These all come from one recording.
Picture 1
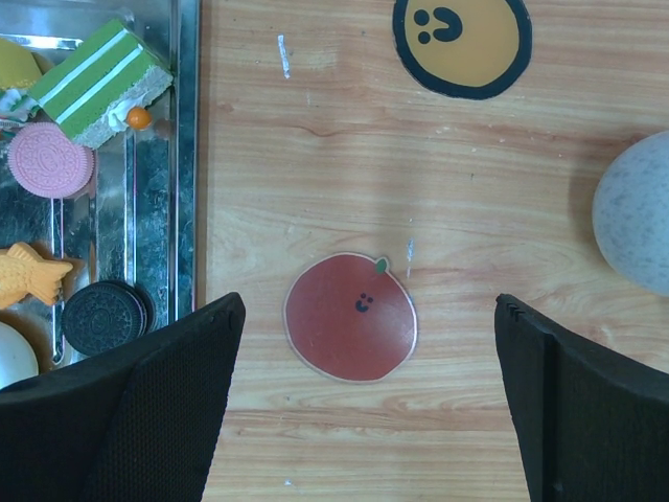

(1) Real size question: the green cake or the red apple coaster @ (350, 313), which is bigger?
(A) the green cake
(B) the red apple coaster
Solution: (B) the red apple coaster
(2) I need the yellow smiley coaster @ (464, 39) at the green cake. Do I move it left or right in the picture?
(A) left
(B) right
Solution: (A) left
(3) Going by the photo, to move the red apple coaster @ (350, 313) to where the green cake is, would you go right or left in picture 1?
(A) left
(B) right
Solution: (A) left
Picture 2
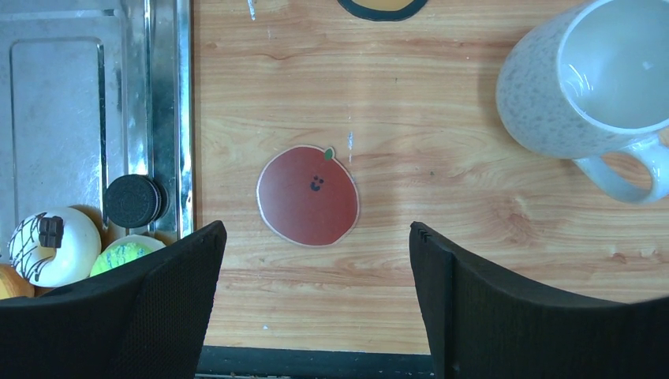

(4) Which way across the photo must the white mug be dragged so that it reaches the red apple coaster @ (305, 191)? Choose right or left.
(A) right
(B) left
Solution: (B) left
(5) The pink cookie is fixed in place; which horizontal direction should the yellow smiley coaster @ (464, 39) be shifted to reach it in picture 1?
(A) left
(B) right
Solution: (A) left
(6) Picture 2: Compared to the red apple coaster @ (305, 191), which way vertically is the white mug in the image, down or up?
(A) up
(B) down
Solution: (A) up
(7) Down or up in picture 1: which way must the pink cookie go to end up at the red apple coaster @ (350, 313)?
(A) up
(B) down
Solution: (B) down
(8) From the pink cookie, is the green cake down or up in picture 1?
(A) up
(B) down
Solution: (A) up
